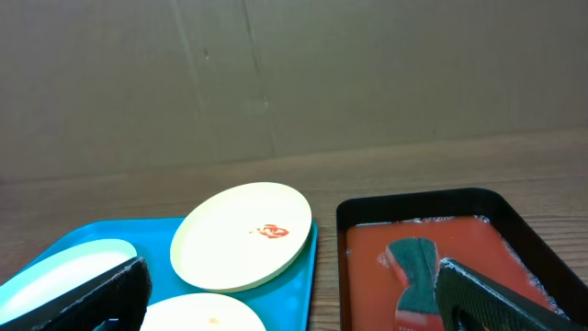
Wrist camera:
- the point at (246, 297) or the point at (359, 64) in front: the point at (246, 297)
- the point at (390, 230)/the point at (426, 108) farther from lens: the point at (426, 108)
- distance from camera to the point at (458, 66): 21 inches
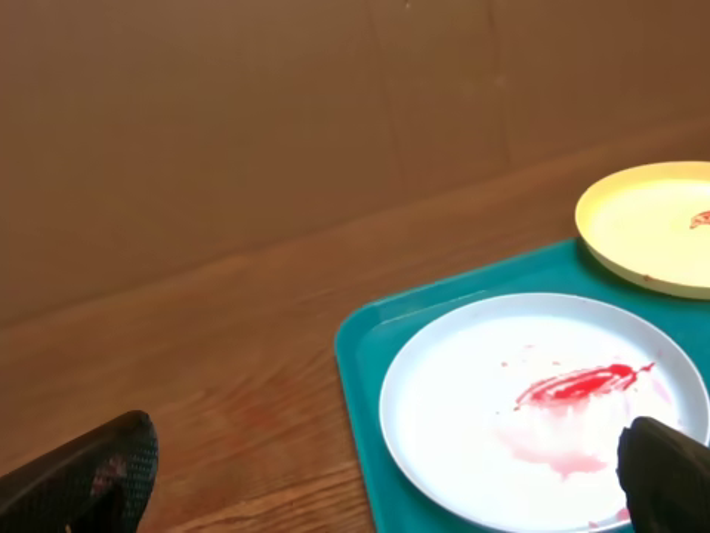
- the point at (36, 268) or the point at (283, 372) in front: the point at (283, 372)
- the point at (317, 379)/the point at (614, 361) farther from lens: the point at (317, 379)
- distance from camera to the point at (660, 332): 12 inches
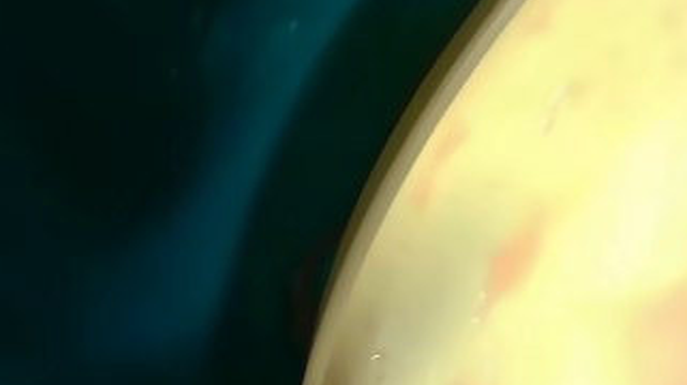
- distance from camera to the point at (69, 43): 3 inches
